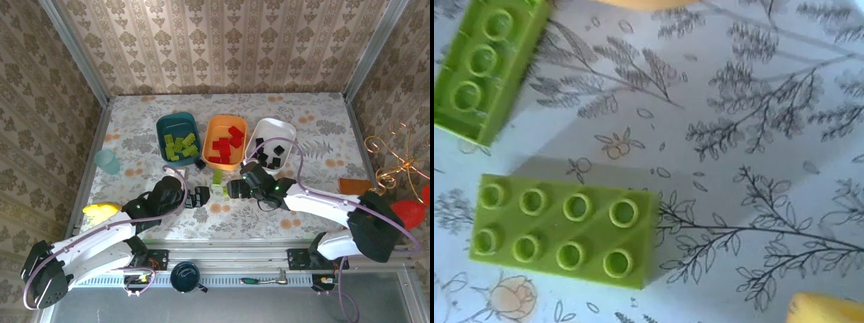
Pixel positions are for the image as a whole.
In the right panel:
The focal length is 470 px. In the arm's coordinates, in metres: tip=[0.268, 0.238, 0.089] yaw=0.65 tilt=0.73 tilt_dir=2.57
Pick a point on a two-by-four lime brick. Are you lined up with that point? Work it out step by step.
Two-by-four lime brick: at (565, 229)
Going straight down, the gripper lands at: (657, 292)
Error right in the image ≈ -0.026 m
Error up in the image ≈ 0.021 m
Image right, in the arm's axes = (cos(yaw), sin(yaw)) = (cos(0.65), sin(0.65)) = (0.796, 0.605)
Image up, in the arm's axes = (-sin(yaw), cos(yaw)) = (-0.605, 0.796)
Move = error right × image right + error up × image up = -0.026 × (0.796, 0.605) + 0.021 × (-0.605, 0.796) = (-0.033, 0.001) m
Target = tip + move = (0.268, 0.238) + (-0.033, 0.001) = (0.235, 0.239) m
Length of the move = √((-0.033)² + 0.001²) = 0.033 m
Lined up (within 0.02 m)? 0.033 ≥ 0.02, so no
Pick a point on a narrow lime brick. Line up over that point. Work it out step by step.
Narrow lime brick: at (483, 61)
Going straight down, the gripper lands at: (657, 292)
Error right in the image ≈ -0.064 m
Error up in the image ≈ 0.090 m
Image right, in the arm's axes = (cos(yaw), sin(yaw)) = (cos(0.65), sin(0.65)) = (0.796, 0.605)
Image up, in the arm's axes = (-sin(yaw), cos(yaw)) = (-0.605, 0.796)
Move = error right × image right + error up × image up = -0.064 × (0.796, 0.605) + 0.090 × (-0.605, 0.796) = (-0.105, 0.033) m
Target = tip + move = (0.268, 0.238) + (-0.105, 0.033) = (0.163, 0.271) m
Length of the move = √((-0.105)² + 0.033²) = 0.110 m
Lined up before the move (within 0.02 m)? 0.110 ≥ 0.02, so no
